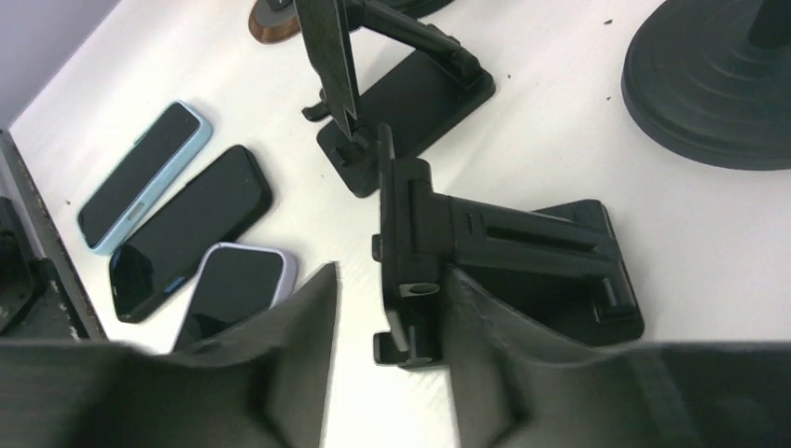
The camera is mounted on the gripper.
1. Where does the phone stand at pixel column 437, row 86 sit, left or right, with respect to the gripper?
right
2. how far forward along the tool axis is the phone stand at pixel column 437, row 86 relative to the finger tips
Report lengths in centimetres. Number only.
15.5
